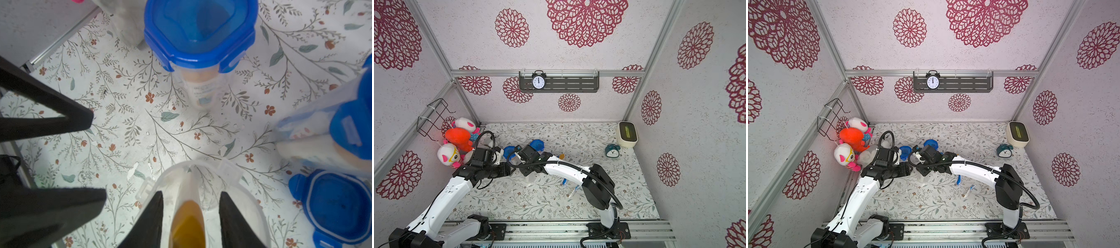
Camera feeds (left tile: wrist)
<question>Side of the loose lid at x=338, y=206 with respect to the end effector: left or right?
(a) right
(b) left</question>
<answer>a</answer>
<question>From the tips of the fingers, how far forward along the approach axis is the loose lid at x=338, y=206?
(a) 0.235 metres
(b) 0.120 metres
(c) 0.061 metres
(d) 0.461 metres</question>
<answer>c</answer>
